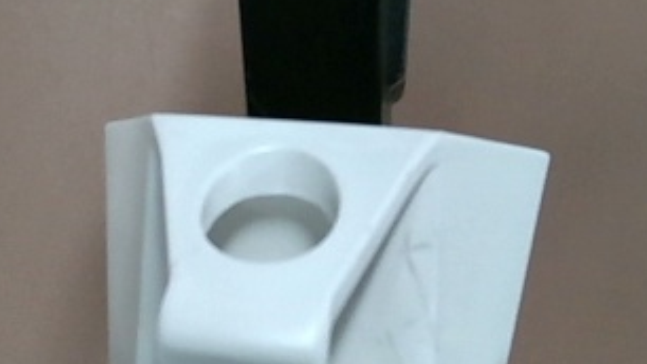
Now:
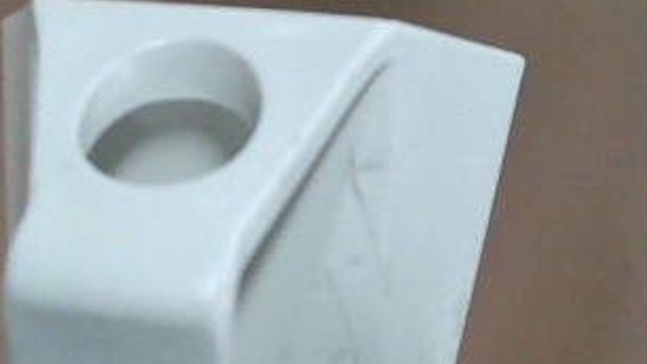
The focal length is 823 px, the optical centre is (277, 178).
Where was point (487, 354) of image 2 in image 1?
out of view
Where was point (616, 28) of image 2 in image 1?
out of view
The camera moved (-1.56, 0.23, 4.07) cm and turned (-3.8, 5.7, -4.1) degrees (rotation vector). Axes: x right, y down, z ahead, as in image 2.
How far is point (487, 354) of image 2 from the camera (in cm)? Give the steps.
In image 1: out of view, so can't triangulate
Depth by eye ≈ 55.4 cm
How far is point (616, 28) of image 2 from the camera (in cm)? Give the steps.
In image 1: out of view, so can't triangulate
Depth by eye ≈ 60.1 cm
